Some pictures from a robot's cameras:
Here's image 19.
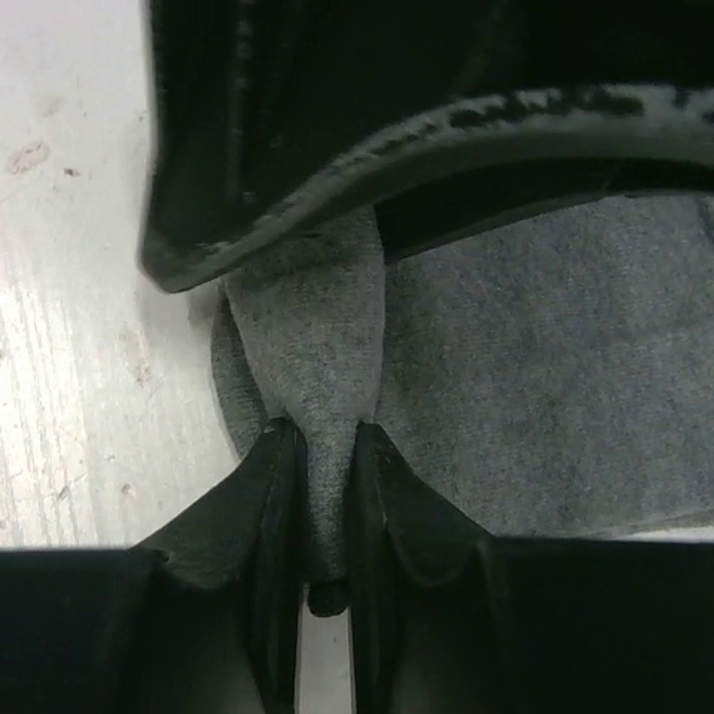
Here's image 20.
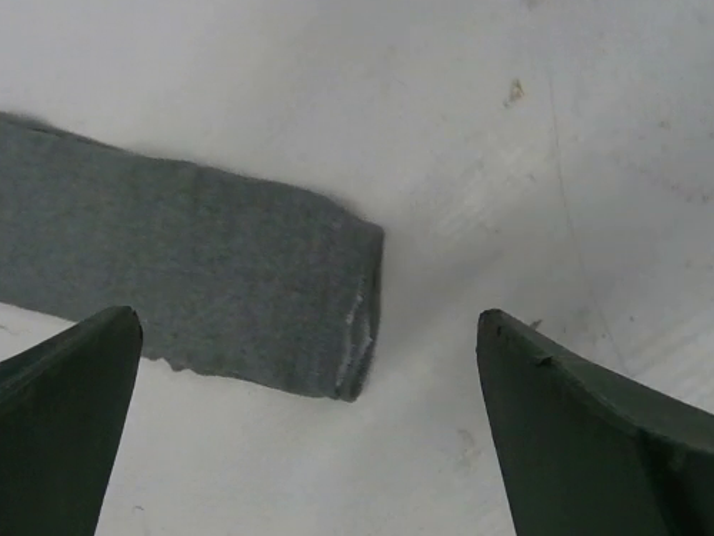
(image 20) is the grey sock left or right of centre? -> left
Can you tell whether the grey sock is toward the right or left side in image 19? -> right
